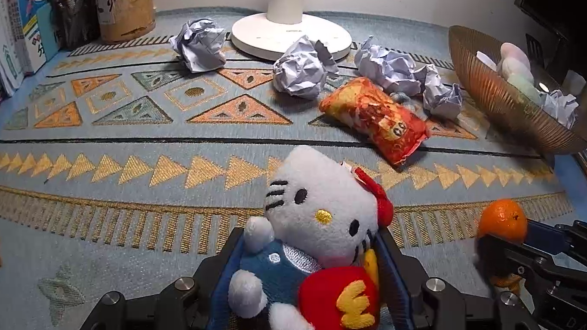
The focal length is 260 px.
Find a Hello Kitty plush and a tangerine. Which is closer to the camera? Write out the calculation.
Hello Kitty plush: pixel (324, 214), depth ≈ 10.3 cm
Tangerine: pixel (503, 218), depth ≈ 13.4 cm
Comparison: 10.3 < 13.4
Closer: Hello Kitty plush
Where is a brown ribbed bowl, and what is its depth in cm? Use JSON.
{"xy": [505, 105], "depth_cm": 21.2}
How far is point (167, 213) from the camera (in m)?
0.141
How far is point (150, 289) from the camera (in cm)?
10.9
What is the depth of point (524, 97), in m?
0.185
